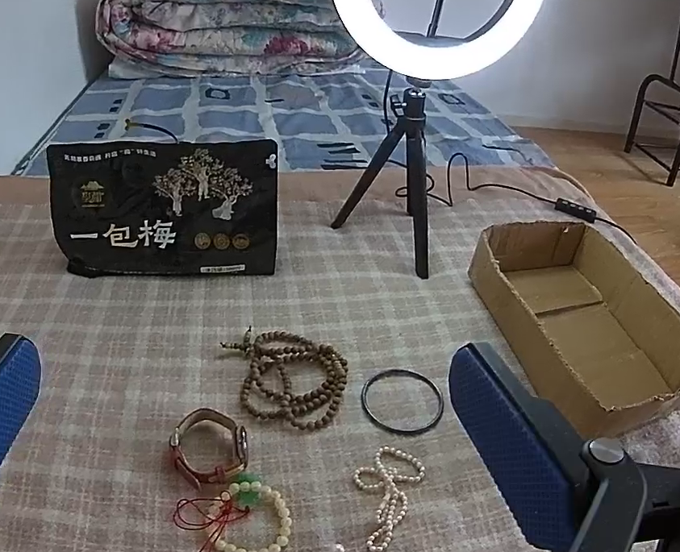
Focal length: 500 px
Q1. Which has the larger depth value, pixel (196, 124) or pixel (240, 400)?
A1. pixel (196, 124)

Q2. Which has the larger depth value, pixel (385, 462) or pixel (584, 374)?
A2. pixel (584, 374)

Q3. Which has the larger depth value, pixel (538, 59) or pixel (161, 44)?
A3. pixel (538, 59)

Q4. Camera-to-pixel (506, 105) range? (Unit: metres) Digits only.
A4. 1.955

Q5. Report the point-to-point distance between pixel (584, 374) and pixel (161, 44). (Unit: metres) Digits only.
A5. 1.139

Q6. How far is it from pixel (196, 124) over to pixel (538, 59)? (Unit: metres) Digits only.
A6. 1.601

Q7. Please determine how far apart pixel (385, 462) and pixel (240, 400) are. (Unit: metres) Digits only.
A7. 0.128

